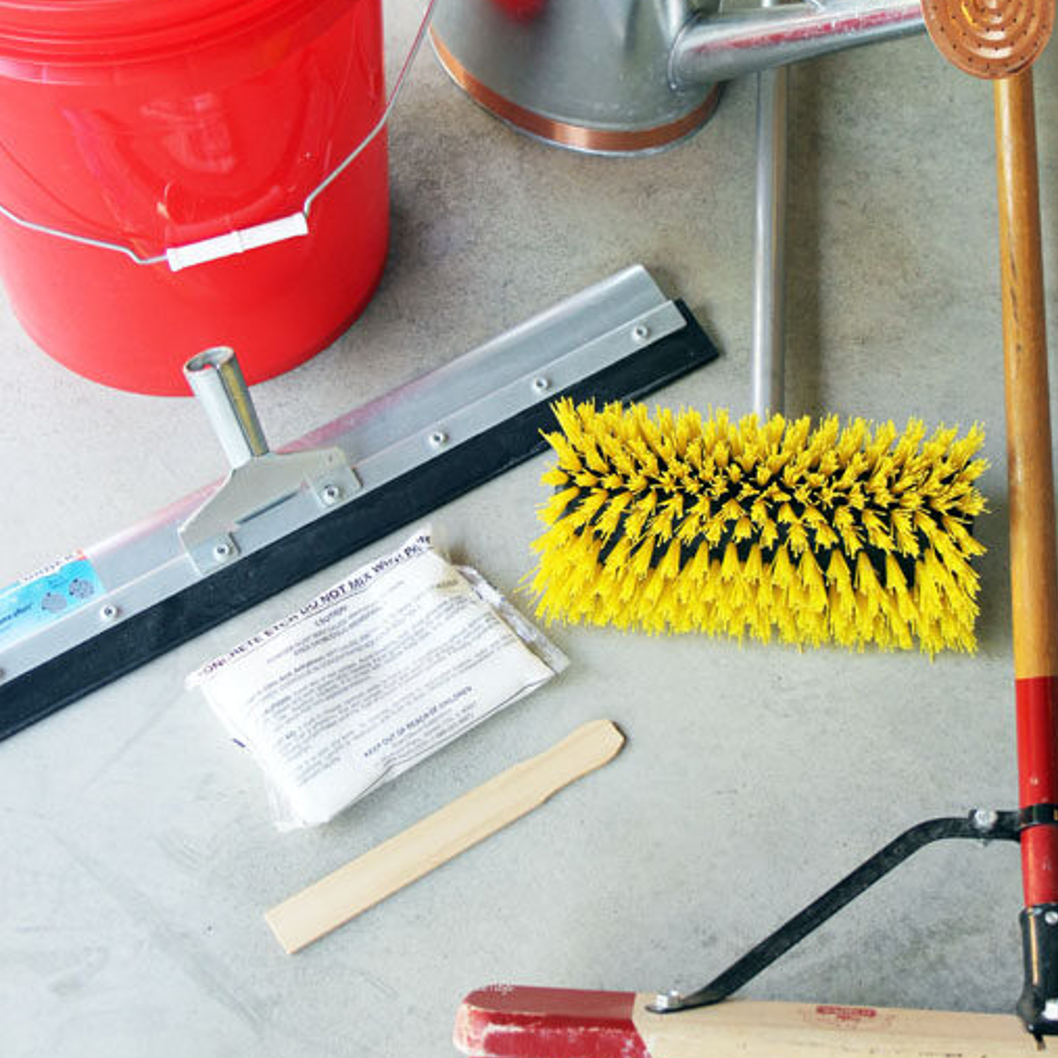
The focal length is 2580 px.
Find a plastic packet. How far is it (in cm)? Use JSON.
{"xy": [372, 677], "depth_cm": 138.7}
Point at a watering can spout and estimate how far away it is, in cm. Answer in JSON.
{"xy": [946, 3], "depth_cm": 127.6}
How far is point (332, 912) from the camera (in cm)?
131.4
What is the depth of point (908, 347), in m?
1.531
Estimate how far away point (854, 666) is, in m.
1.400
